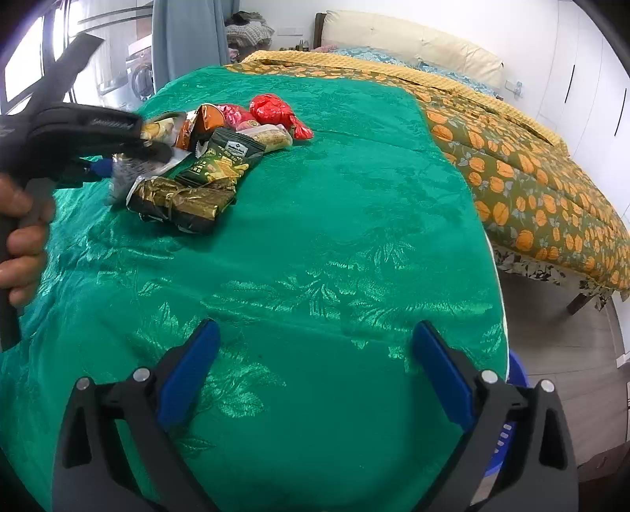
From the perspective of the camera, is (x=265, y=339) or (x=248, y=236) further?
(x=248, y=236)

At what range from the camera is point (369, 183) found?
0.652 ft

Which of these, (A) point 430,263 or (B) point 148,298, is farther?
(A) point 430,263

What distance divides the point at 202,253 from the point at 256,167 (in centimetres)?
10.8

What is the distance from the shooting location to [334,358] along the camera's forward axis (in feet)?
0.341

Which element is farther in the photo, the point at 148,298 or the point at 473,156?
the point at 473,156

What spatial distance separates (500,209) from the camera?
357mm

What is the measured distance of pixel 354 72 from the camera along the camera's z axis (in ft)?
2.225

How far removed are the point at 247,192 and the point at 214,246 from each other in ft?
0.195

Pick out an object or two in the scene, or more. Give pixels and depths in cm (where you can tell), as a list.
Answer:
- red wrapper [276, 112]: 24.4 cm
- orange-patterned quilt [532, 177]
- dark green snack packet [225, 162]: 17.7 cm
- blue basket [516, 378]
- gold-and-black wrapper [181, 205]: 13.2 cm

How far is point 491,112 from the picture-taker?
0.732 meters

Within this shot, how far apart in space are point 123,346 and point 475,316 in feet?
0.644

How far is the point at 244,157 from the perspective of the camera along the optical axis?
0.198 m

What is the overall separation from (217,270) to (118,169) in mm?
137

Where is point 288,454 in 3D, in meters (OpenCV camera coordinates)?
(-0.011, 0.079, 0.075)

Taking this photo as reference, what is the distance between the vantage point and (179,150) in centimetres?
18.1

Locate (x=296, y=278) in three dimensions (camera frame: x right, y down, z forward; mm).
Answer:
(-10, 10, 131)

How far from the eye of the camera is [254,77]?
51.1cm
